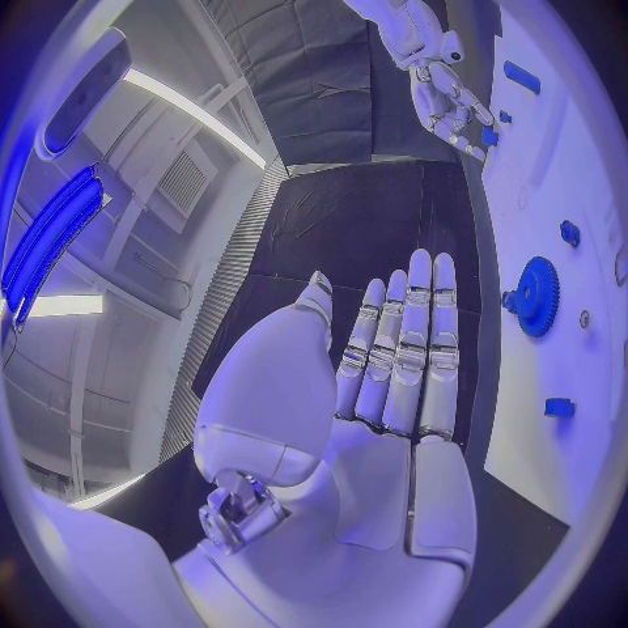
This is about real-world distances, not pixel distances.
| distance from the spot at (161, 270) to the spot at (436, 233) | 2.55 metres |
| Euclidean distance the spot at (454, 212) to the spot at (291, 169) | 1.36 metres |
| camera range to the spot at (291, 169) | 1.40 metres |
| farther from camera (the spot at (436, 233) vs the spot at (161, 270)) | the spot at (161, 270) |
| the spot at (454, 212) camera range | 0.65 metres |
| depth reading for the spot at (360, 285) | 0.77 metres |
